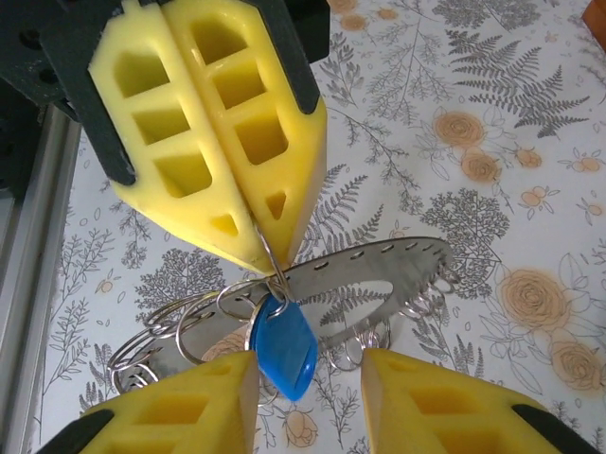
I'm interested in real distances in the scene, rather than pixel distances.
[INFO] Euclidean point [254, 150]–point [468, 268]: 20 centimetres
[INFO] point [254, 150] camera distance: 9 centimetres
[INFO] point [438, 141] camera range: 30 centimetres
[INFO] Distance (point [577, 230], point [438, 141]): 12 centimetres
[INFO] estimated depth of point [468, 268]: 24 centimetres
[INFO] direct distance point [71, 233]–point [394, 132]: 27 centimetres
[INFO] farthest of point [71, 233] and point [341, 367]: point [71, 233]
